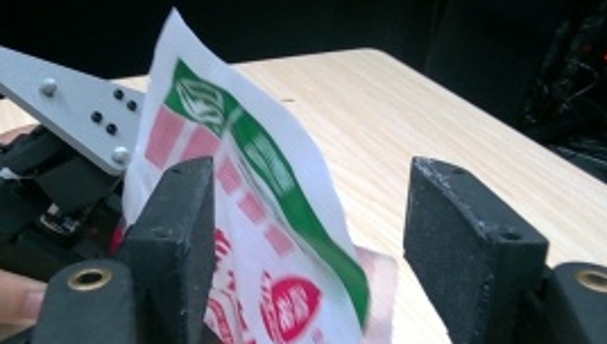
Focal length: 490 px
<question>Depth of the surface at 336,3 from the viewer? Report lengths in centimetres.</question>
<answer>152.1 cm</answer>
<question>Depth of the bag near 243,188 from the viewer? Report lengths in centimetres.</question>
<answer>14.8 cm</answer>
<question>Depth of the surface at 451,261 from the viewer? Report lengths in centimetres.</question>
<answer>8.5 cm</answer>
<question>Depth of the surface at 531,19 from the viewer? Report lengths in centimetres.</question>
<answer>145.8 cm</answer>
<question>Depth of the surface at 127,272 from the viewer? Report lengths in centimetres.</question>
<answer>6.7 cm</answer>
